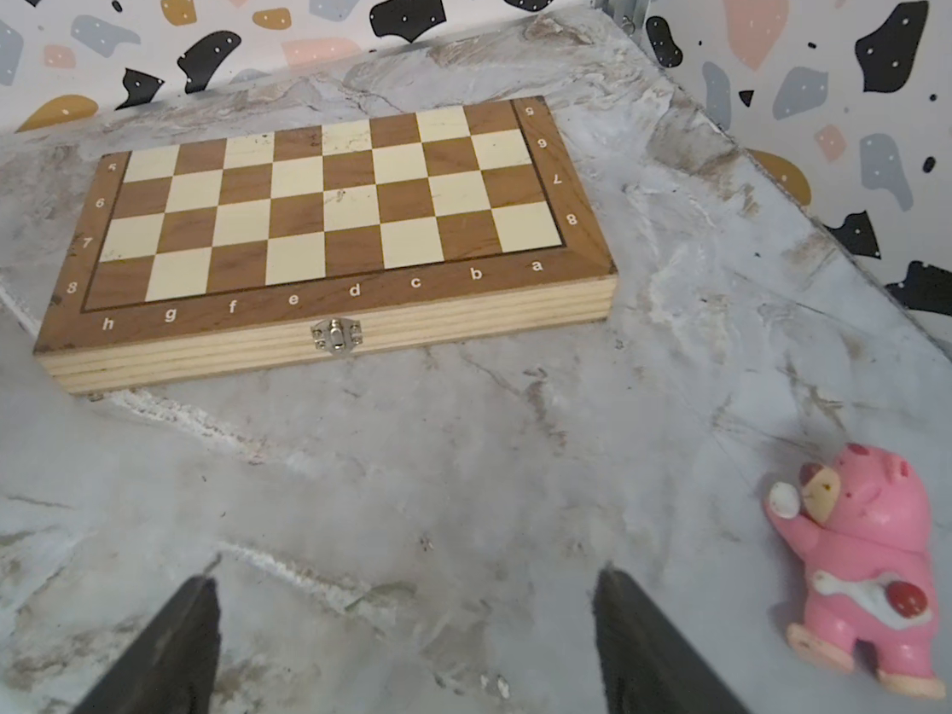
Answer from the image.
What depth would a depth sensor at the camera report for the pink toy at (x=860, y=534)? 17.3 cm
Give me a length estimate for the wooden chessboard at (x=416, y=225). 23.8 cm
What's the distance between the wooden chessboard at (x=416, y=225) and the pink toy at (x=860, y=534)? 18.3 cm
